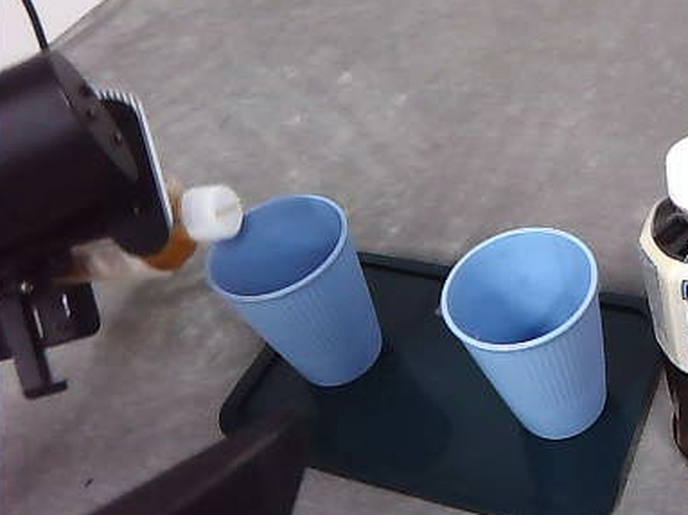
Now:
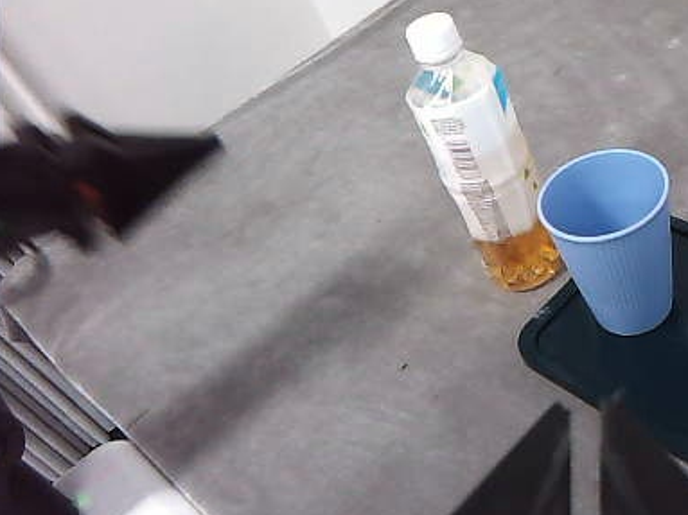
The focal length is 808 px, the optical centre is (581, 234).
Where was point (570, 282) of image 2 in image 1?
[266, 343]
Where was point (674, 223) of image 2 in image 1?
[367, 259]
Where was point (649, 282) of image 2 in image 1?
[349, 325]
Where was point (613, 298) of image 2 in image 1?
[312, 350]
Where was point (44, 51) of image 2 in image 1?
out of view
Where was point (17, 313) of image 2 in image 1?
out of view
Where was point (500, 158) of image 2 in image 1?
hidden
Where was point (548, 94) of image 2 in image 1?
[217, 149]
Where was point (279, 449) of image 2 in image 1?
out of view
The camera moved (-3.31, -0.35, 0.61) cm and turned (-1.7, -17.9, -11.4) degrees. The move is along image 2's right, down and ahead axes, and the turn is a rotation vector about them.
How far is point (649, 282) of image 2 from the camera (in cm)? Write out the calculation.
In image 1: (349, 325)
Lens distortion: small
Without the rotation = (349, 325) rotated by (1.7, 17.9, 11.4) degrees = (596, 277)
Shift in x = 596 − 649 = -53 px
Pixels from centre = 596 − 581 = 15 px
Depth = (focal length × move right − pixels from centre × move ahead) / shift = (808 × (-3.31) − 15 × 0.61) / (-53) = (-2674.48 − 9.15) / (-53) = -2683.63 / (-53) = 50.6 cm
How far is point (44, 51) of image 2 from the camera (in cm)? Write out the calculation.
In image 1: out of view, so can't triangulate
Depth by eye ≈ 121.7 cm
